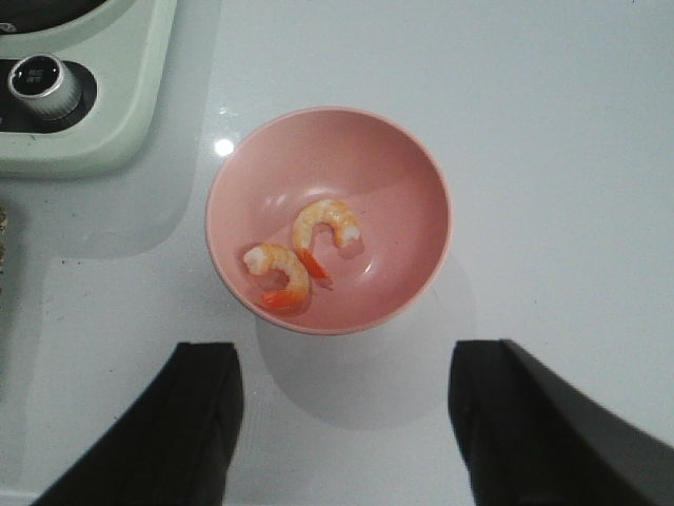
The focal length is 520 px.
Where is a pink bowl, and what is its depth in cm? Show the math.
Pixel: (350, 155)
Edges: (246, 138), (411, 303)
Size in pixels = sqrt((411 - 246)**2 + (303 - 138)**2) = 233 px
True size ~ 13.5 cm
Distance = focal length * true size / size in pixels = 520 * 13.5 / 233 = 30.1 cm
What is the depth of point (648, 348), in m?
0.316
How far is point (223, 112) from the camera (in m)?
0.382
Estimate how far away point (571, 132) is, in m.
0.370
